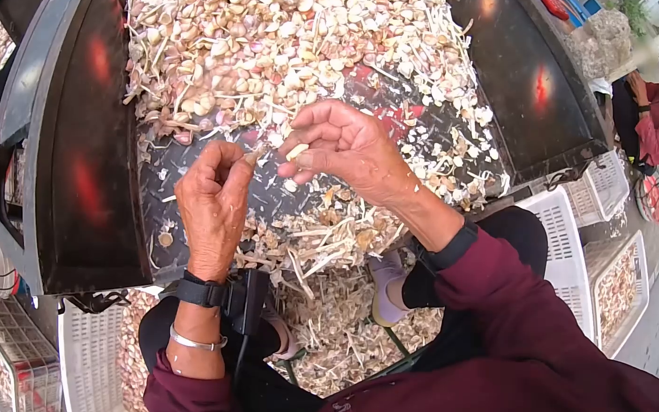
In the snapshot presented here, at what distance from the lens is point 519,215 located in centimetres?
37.6

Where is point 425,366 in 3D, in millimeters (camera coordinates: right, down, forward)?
(140, 239, 367)

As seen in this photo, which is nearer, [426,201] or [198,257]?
[198,257]

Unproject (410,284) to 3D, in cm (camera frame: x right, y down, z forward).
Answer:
(17.2, 16.8, 58.6)

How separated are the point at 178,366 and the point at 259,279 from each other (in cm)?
12.9

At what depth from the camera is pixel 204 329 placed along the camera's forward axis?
0.25 meters

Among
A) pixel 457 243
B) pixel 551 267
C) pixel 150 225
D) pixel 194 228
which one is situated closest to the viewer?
pixel 194 228

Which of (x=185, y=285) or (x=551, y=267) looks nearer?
(x=185, y=285)

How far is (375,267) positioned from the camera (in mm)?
761

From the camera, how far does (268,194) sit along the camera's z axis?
42.6 centimetres

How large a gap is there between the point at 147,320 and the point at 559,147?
66.0 centimetres

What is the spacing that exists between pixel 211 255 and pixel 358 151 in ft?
0.56

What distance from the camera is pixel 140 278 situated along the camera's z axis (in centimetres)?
33.9

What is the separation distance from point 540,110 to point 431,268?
327 mm

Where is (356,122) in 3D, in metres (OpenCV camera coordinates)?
(0.025, -0.078, 0.262)

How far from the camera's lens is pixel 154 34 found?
1.148 ft

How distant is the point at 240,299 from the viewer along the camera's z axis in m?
0.27

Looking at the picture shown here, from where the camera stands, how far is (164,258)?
377mm

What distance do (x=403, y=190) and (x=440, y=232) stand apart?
6.2cm

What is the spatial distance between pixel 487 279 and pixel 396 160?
16.5 centimetres

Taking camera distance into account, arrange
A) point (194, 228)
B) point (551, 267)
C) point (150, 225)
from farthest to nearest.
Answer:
point (551, 267)
point (150, 225)
point (194, 228)

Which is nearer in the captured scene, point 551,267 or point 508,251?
point 508,251

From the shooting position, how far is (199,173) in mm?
244
